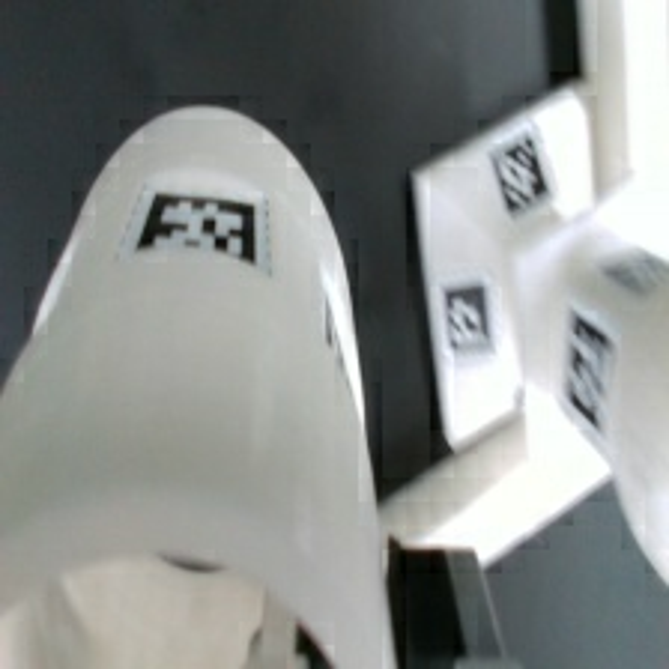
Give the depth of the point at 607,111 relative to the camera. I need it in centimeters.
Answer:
22.0 cm
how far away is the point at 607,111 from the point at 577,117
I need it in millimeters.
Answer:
14 mm
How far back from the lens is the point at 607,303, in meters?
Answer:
0.163 m
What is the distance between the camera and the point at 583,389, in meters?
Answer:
0.172 m
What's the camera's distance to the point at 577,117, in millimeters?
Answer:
220 mm
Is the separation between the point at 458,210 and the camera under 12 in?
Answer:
yep
